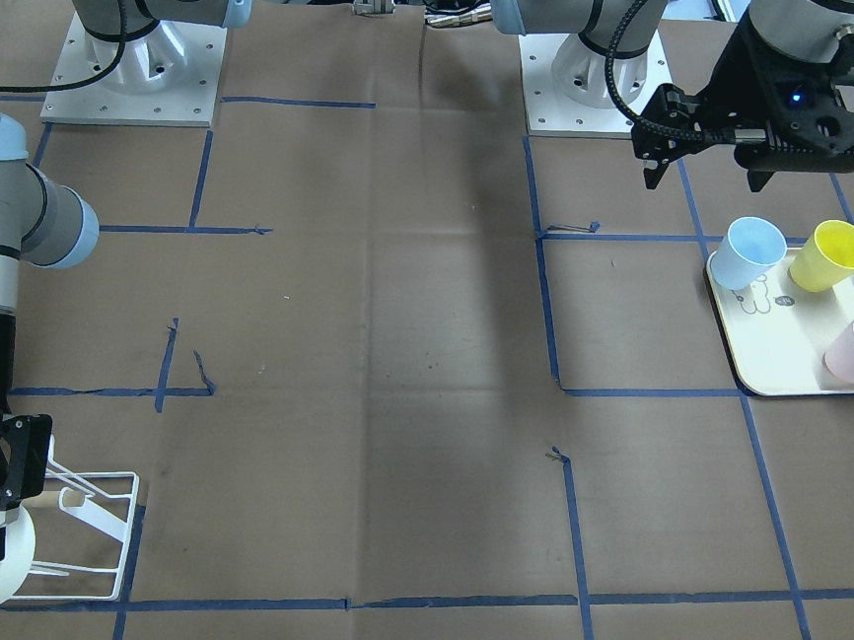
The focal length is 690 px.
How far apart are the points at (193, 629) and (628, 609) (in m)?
0.462
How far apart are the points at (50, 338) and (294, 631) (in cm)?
47.3
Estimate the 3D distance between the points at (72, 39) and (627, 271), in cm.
95.2
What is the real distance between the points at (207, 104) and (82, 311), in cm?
37.6
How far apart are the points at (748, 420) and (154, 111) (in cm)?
94.5
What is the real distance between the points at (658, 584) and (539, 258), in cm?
43.6
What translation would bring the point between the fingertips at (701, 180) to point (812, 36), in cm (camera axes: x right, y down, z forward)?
-0.7, -5.8, -18.3
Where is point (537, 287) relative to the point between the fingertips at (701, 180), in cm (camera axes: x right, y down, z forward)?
-8.5, 9.2, 34.1
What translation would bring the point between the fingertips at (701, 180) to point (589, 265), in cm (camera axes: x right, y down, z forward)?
-1.0, 6.1, 36.1
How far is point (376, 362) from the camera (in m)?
0.873
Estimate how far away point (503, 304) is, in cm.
93.0
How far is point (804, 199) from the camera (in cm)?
104.1
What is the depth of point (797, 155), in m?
0.426
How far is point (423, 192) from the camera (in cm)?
101.4
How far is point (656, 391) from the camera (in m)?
0.873
